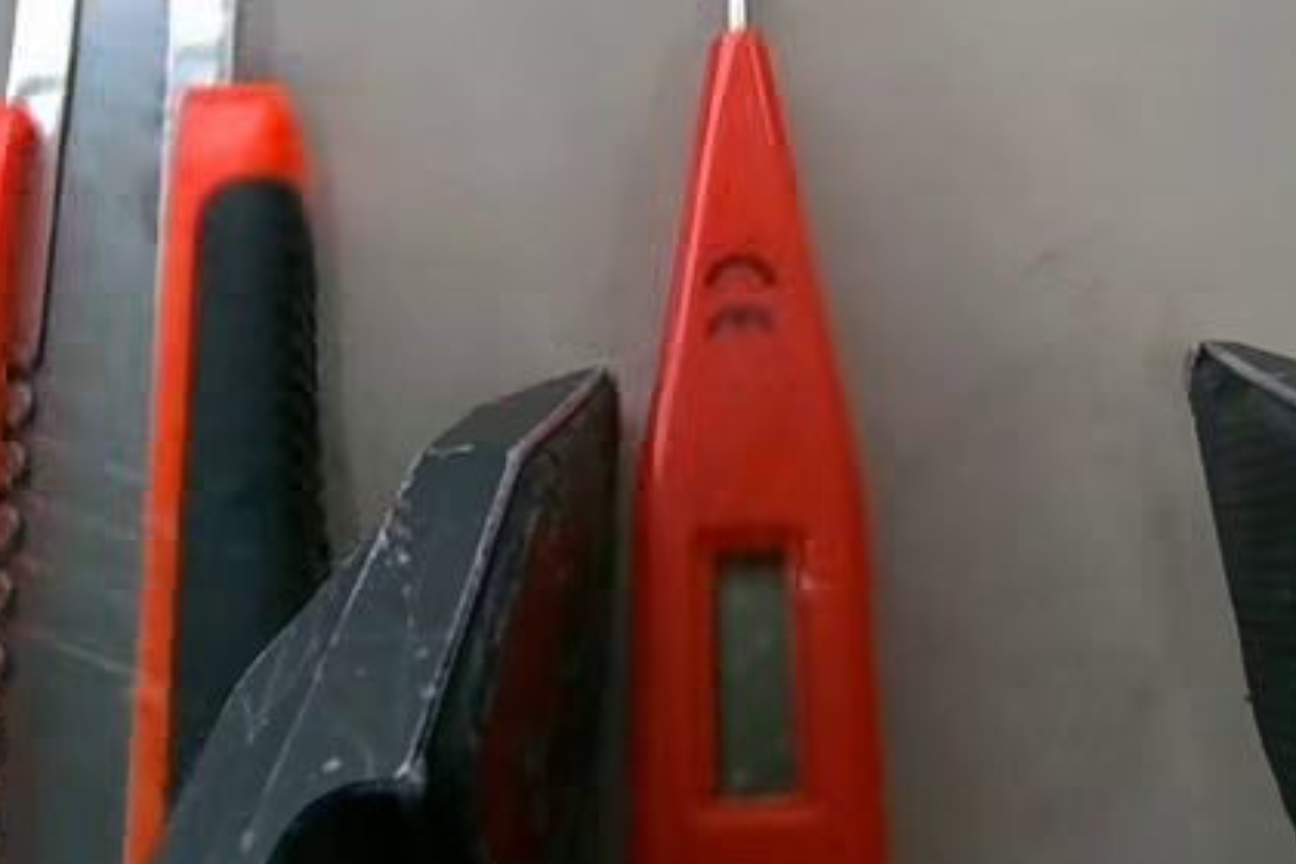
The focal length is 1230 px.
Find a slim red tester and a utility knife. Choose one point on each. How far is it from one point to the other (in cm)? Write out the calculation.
Slim red tester: at (745, 621), depth ≈ 8.2 cm
Utility knife: at (75, 529), depth ≈ 9.1 cm
Offset across the image ≈ 5.1 cm
Depth offset = 9.1 − 8.2 = 0.9 cm
Straight-line distance = √(offset across the image² + depth offset²) = √(5.1² + 0.9²) = 5.2 cm
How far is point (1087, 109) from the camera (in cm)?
11.6
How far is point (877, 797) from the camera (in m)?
0.081
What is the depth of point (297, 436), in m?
0.093
